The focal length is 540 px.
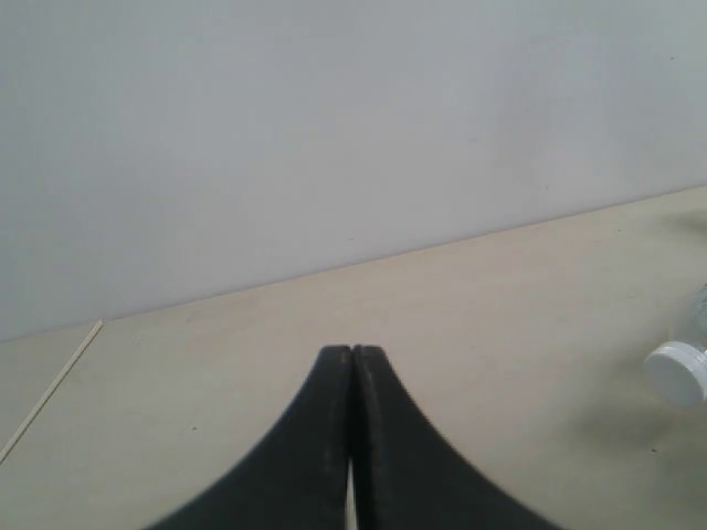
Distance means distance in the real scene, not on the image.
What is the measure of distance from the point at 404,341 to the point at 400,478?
452 millimetres

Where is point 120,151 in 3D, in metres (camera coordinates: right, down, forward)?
(-0.258, -0.099, 0.612)

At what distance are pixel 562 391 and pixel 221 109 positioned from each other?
437 mm

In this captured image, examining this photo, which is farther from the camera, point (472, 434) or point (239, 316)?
point (239, 316)

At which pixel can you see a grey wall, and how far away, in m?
[333,133], 0.617 m

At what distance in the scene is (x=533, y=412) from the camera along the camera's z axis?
0.395 m

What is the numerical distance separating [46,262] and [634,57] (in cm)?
72.1

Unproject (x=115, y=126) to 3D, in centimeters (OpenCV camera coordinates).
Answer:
(-25.8, -12.5, 59.9)

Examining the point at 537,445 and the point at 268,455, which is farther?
the point at 537,445

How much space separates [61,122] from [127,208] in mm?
115

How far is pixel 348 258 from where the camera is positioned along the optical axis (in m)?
0.694

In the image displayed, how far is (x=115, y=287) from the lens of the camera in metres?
0.697

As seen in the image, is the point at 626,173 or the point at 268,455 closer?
the point at 268,455

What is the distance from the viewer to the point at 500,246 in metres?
0.638

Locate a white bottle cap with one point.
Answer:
(676,372)

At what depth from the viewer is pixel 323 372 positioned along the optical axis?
0.100m

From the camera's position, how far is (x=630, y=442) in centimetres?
35.2

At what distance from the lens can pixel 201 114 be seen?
598 millimetres

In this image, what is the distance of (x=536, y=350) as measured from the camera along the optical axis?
0.456 m
